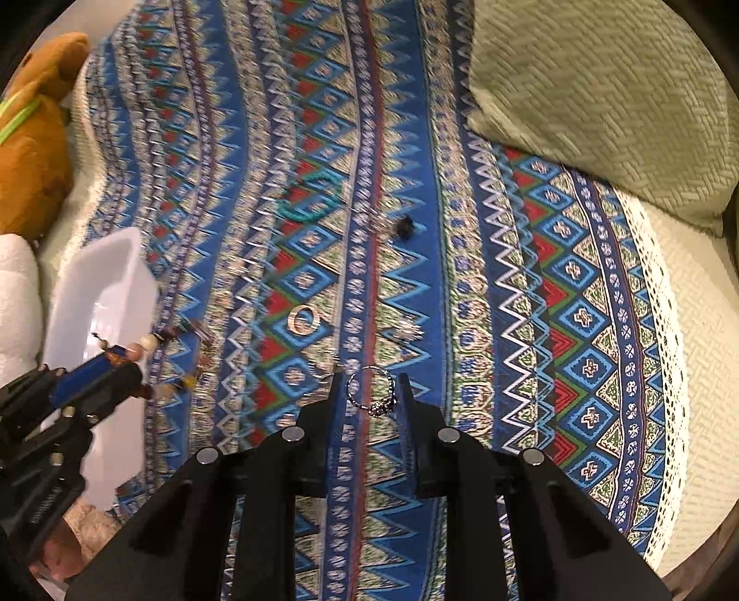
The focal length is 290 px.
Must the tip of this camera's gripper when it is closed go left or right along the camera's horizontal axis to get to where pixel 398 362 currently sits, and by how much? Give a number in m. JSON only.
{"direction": "right", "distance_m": 0.020}

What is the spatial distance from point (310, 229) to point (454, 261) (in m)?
0.12

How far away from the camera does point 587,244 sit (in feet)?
0.58

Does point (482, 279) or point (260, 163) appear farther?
point (260, 163)

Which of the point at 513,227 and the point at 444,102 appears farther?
the point at 444,102

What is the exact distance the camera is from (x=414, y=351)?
0.609 ft

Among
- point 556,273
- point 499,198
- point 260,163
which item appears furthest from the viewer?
point 260,163

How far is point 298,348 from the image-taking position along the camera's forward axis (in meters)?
0.20

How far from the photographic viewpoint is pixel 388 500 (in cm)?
15.3

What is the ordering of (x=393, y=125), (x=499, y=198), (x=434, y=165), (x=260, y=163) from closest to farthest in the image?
(x=499, y=198)
(x=434, y=165)
(x=393, y=125)
(x=260, y=163)

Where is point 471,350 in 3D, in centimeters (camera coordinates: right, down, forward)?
(6.8, 2.8, 17.7)

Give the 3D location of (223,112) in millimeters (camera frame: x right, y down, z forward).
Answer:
(-180, -244, 259)

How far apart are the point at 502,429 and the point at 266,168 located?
335 mm

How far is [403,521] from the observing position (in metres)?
0.14

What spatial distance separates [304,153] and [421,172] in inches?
5.28

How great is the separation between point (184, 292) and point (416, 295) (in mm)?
233

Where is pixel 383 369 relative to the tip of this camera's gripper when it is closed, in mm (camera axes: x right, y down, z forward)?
(9, 4, 57)

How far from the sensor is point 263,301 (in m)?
0.23

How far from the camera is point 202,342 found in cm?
22.7

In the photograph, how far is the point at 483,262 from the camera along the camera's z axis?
0.20 meters

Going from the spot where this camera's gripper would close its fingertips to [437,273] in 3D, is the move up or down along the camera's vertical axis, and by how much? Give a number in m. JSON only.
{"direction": "up", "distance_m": 0.061}

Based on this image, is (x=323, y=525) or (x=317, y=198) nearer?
(x=323, y=525)

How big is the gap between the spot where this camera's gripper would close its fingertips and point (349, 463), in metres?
0.08

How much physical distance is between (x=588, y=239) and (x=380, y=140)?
0.22m

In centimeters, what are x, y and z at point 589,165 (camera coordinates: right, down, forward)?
(21.1, -13.5, 18.3)

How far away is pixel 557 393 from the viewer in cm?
15.3

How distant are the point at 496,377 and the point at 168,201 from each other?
0.43m
